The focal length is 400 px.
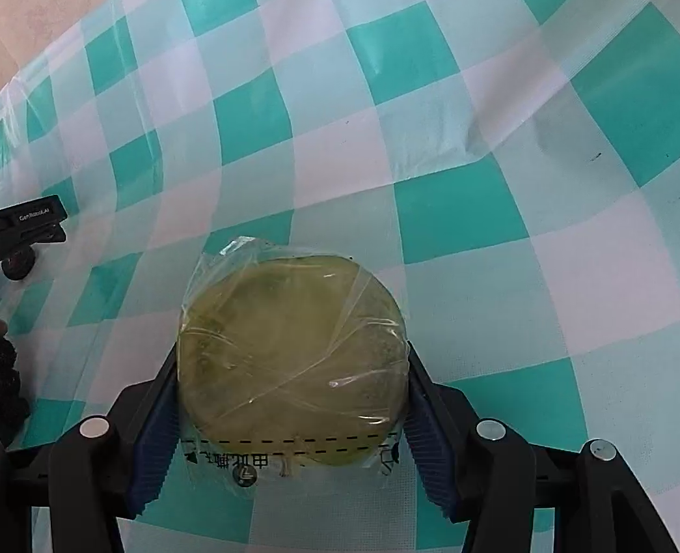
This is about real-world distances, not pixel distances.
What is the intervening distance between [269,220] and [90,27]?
26.9 centimetres

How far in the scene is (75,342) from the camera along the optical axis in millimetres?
214

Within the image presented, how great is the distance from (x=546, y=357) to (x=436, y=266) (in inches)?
2.37

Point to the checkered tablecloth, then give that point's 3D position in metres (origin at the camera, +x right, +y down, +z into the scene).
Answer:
(583,93), at (0.107, -0.075, 0.136)

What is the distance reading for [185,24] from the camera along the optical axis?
25.0 centimetres

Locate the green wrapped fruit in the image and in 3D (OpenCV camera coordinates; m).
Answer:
[293, 363], at (-0.011, 0.022, 0.098)

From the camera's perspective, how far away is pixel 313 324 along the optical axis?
0.339ft

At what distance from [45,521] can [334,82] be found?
300 millimetres

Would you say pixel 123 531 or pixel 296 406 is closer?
pixel 296 406

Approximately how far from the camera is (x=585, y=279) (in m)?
0.133

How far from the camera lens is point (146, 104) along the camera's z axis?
0.275 metres

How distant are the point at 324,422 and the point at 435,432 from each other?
2.7cm

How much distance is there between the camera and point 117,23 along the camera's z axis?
0.255 meters

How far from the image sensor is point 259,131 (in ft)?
0.831

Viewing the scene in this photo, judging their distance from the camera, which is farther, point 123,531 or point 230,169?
point 230,169

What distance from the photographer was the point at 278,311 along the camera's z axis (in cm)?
10.3

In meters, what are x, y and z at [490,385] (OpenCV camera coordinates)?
(0.051, 0.037, 0.125)

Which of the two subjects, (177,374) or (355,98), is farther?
(355,98)

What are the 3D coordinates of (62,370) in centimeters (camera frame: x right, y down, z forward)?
(-17.0, 6.2, 20.1)
